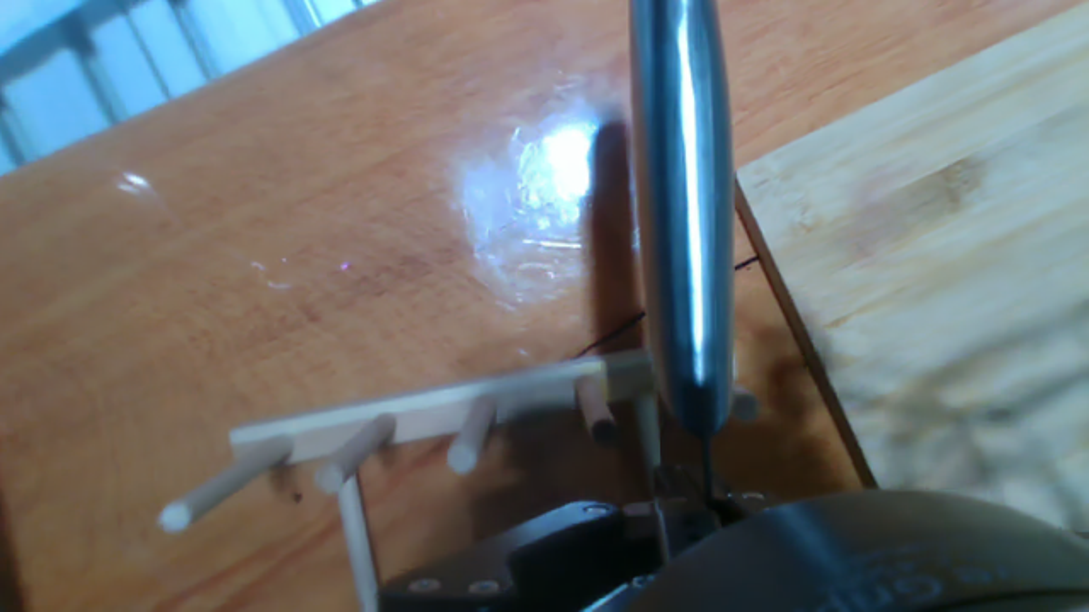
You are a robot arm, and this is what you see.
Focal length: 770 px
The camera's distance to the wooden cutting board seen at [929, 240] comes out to 0.318 metres.
